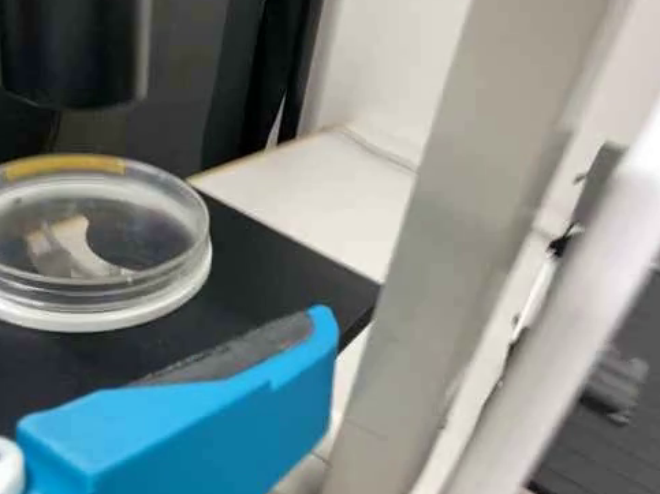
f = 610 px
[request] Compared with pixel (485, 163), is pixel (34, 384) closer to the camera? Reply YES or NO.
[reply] NO
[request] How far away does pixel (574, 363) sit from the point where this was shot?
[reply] approx. 7.5 inches
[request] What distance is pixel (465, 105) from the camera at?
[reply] approx. 5.2 inches
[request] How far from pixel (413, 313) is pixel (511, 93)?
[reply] approx. 2.3 inches
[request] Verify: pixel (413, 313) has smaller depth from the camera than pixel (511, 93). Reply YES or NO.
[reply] NO
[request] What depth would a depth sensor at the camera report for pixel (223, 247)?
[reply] approx. 11.1 inches
